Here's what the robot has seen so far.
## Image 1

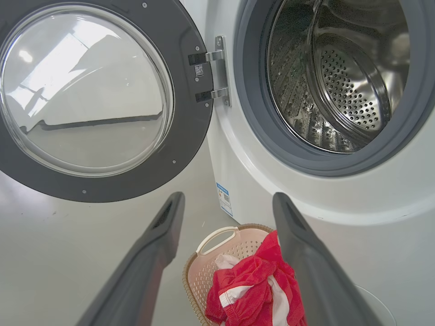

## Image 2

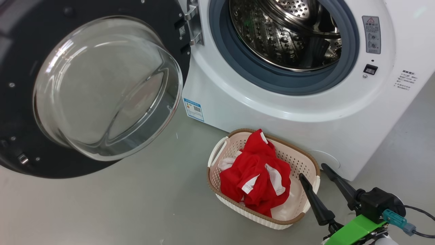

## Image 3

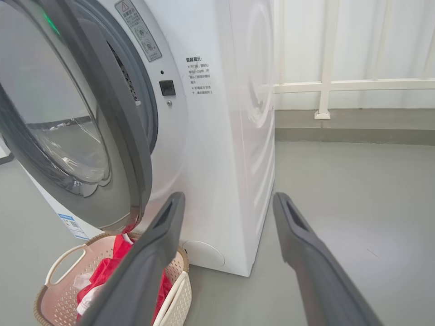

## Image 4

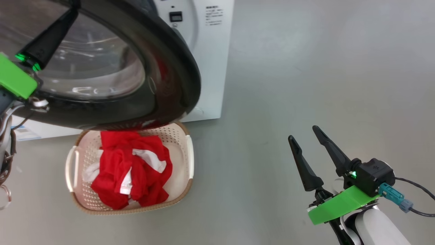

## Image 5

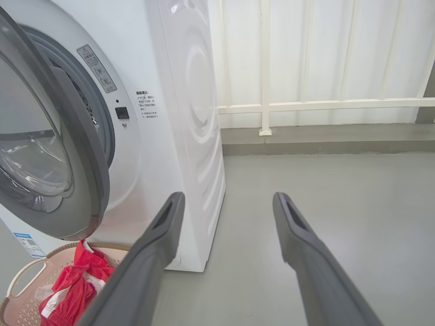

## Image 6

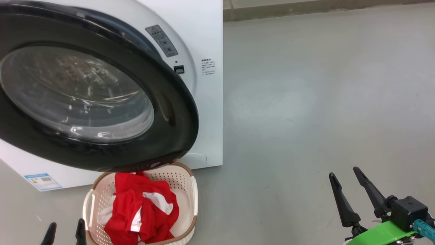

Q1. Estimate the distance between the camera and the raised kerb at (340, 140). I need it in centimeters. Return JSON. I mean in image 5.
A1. {"answer_cm": 123.0}

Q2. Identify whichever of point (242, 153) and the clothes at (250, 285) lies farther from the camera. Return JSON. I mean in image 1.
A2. {"answer": "point (242, 153)"}

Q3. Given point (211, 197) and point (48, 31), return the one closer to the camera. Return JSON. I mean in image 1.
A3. {"answer": "point (48, 31)"}

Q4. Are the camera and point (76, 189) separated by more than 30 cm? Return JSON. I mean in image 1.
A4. {"answer": true}

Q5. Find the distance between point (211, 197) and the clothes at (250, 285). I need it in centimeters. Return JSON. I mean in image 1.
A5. {"answer_cm": 55.2}

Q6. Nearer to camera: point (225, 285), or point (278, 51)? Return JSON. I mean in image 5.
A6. {"answer": "point (225, 285)"}

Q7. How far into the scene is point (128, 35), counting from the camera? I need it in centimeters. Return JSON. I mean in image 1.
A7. {"answer_cm": 40.9}

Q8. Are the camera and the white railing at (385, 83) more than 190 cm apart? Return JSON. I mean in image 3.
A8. {"answer": false}

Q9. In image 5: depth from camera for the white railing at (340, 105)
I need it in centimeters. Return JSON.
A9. {"answer_cm": 130.2}

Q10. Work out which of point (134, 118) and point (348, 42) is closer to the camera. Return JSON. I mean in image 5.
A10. {"answer": "point (134, 118)"}

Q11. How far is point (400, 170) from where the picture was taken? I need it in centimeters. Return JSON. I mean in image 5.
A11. {"answer_cm": 104.7}

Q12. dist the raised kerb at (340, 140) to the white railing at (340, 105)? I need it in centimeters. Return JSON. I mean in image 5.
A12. {"answer_cm": 22.4}

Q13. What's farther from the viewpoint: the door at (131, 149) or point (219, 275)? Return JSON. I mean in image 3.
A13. {"answer": "point (219, 275)"}

